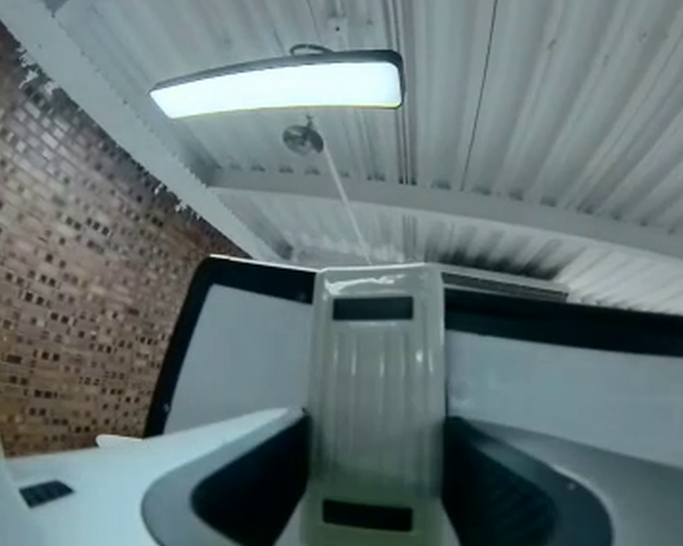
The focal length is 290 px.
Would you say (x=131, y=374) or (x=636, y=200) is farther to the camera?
(x=131, y=374)

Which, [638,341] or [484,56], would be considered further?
[484,56]

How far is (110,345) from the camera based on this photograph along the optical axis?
1.782m

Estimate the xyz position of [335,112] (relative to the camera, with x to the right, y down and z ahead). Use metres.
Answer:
(-0.048, -0.930, 1.534)

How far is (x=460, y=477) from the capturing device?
0.252 ft

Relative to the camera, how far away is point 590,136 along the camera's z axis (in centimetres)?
106.8

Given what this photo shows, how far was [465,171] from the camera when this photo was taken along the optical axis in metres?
1.673

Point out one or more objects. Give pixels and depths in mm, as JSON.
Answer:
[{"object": "eraser", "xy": [375, 412], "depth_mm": 94}]

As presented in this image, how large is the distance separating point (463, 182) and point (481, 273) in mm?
1176

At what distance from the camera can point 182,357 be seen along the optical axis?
187mm

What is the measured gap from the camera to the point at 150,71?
1508 millimetres

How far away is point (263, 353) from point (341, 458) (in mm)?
93

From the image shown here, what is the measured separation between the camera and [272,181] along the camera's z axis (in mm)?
2296

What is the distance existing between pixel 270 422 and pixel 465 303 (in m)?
0.100

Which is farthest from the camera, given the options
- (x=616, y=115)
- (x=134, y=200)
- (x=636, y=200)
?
(x=134, y=200)

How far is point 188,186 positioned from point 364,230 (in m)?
1.711

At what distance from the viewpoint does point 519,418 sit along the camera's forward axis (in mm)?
109

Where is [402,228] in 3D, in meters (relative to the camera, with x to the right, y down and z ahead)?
(0.580, -0.420, 2.671)
